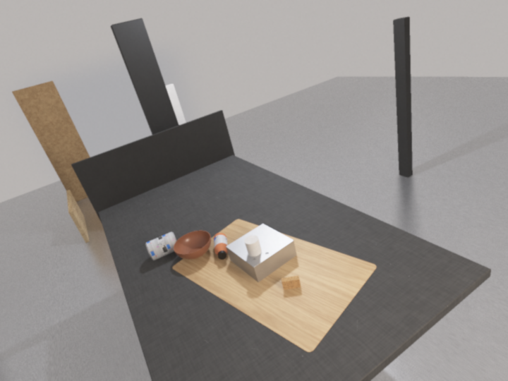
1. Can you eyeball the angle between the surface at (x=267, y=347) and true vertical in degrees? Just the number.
90
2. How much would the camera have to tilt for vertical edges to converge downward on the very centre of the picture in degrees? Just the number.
64
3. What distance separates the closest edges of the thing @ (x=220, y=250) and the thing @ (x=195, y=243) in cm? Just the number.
1.0
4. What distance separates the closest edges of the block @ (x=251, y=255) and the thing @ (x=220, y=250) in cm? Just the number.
0.8
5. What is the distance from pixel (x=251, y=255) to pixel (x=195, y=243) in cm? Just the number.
32.3
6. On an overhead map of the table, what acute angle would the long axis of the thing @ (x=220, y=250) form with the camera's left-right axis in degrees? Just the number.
81
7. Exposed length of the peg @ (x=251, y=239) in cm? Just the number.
5.0
